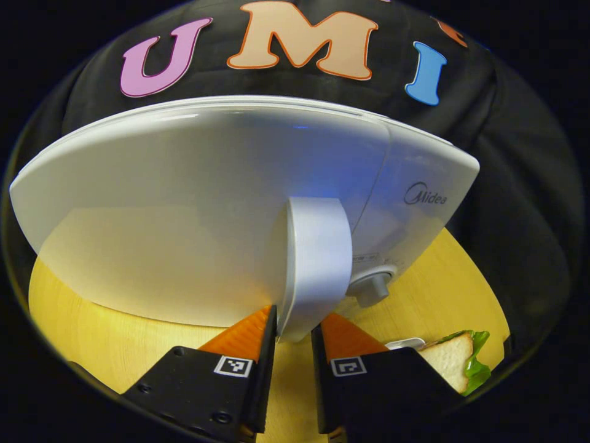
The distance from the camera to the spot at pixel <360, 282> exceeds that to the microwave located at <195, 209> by 47 mm.
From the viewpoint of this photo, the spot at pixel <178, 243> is 88 mm away.
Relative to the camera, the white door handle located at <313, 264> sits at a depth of 63 mm.
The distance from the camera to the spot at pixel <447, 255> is 349 mm.
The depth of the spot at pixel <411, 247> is 108 mm.
